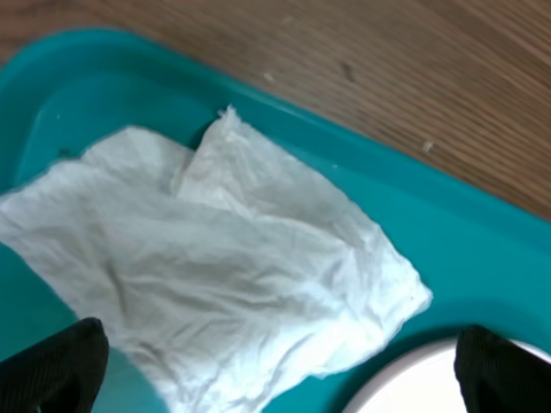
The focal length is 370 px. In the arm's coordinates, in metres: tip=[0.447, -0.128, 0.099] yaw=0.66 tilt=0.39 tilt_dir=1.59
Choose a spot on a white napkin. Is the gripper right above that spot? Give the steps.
White napkin: pixel (250, 288)
Where the gripper would land: (238, 251)
Gap right in the picture ~ 0.006 m
Gap up in the picture ~ -0.018 m
Picture right, in the arm's axes = (cos(yaw), sin(yaw)) = (cos(0.66), sin(0.66)) = (0.790, 0.613)
Picture up, in the arm's axes = (-sin(yaw), cos(yaw)) = (-0.613, 0.790)
Move = gap right * picture right + gap up * picture up = 0.006 * (0.790, 0.613) + (-0.018) * (-0.613, 0.790) = (0.016, -0.011) m
Target = tip + move = (0.447, -0.128) + (0.016, -0.011) = (0.463, -0.139) m
Length of the move = sqrt(0.016**2 + (-0.011)**2) = 0.019 m
Lined up (within 0.02 m)? 0.019 < 0.02, so yes
